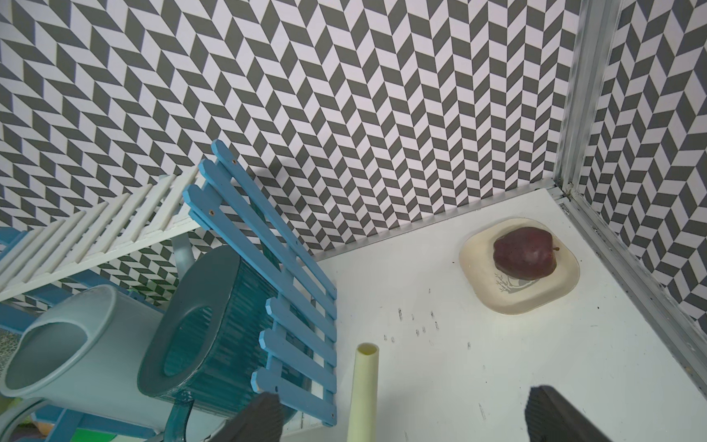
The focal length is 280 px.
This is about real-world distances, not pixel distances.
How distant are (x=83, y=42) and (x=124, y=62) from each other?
0.121 ft

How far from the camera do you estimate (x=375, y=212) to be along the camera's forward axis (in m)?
0.553

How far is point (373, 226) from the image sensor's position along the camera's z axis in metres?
0.575

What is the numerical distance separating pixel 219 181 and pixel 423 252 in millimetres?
348

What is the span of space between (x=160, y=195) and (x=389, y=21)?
32.6cm

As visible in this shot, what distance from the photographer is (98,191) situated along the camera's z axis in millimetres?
476

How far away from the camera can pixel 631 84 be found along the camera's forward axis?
334mm

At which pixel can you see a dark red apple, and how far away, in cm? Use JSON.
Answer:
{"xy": [524, 253], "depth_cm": 35.7}

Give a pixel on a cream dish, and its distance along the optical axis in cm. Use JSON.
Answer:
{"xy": [477, 248], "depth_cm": 44.8}

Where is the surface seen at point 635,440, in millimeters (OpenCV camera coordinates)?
(292, 212, 251)

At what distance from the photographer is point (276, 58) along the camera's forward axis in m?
0.376

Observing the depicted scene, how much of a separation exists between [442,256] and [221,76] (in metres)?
0.415

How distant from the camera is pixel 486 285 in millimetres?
402

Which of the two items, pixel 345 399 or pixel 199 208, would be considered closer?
pixel 199 208

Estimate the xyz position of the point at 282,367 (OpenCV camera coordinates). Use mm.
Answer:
(-82, 161, 322)

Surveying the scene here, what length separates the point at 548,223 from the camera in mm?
446

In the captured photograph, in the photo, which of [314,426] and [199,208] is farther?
[314,426]

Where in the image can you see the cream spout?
(363, 402)

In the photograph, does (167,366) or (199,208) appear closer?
(199,208)

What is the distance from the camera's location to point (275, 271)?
0.338 metres
